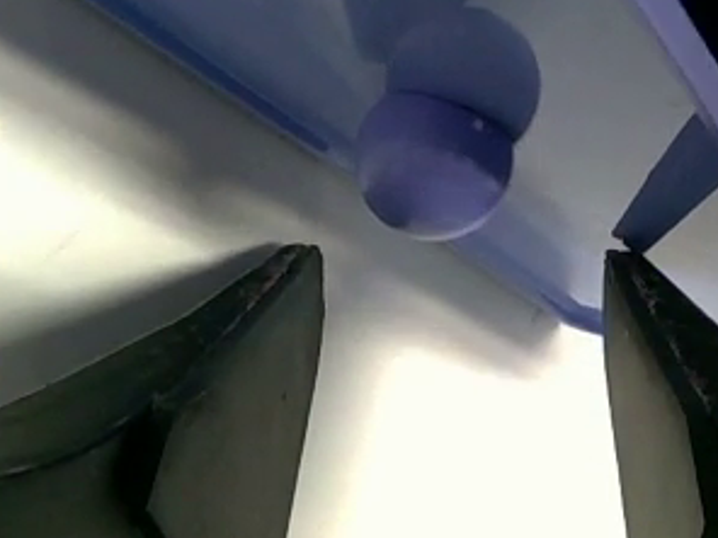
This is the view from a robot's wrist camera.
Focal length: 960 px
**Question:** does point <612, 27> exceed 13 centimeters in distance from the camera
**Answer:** no

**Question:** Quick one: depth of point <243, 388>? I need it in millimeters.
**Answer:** 108 millimeters

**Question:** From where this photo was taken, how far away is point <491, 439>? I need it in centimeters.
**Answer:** 21.4 centimeters

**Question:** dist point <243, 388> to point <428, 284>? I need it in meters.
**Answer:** 0.082 meters

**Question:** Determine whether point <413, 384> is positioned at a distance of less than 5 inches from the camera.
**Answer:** no

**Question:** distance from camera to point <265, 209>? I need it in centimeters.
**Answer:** 15.1 centimeters

